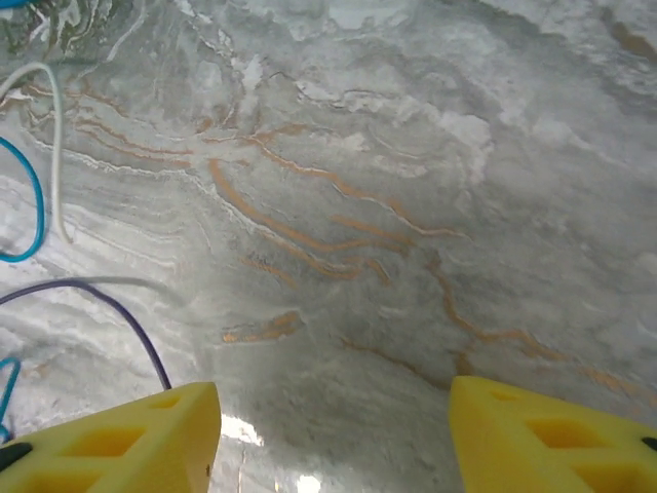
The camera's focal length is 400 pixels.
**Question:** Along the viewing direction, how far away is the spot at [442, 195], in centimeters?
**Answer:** 9.9 centimeters.

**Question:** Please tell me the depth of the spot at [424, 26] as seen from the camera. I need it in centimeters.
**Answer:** 10.1 centimeters.

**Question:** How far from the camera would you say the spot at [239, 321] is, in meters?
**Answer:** 0.111 meters.

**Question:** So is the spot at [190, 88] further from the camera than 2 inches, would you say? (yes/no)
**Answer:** Yes.

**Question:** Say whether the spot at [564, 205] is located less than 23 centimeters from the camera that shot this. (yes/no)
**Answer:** Yes.

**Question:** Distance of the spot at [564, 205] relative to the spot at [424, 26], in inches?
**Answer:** 2.2 inches.

